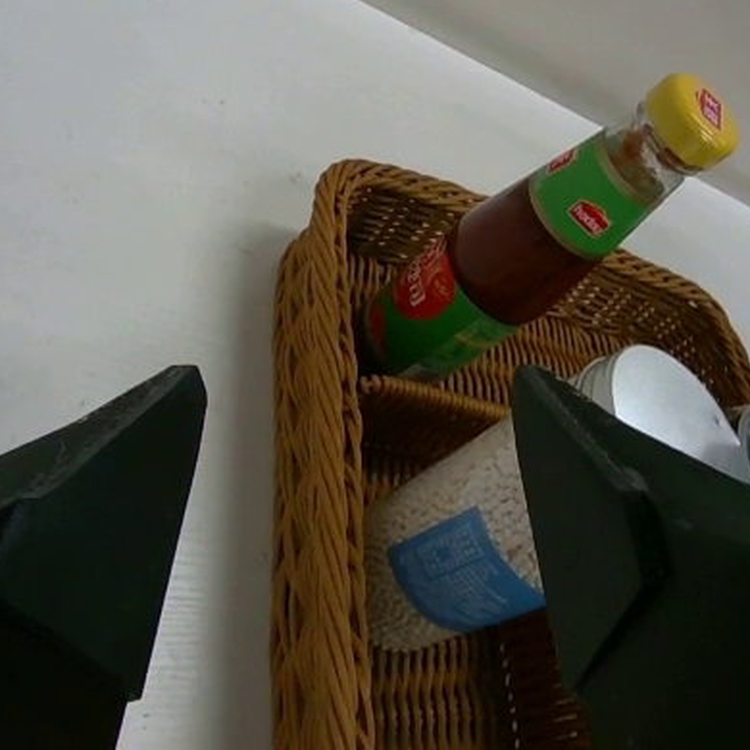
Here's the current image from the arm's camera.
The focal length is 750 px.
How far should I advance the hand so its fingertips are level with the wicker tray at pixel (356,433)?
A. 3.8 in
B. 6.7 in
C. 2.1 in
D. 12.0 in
C
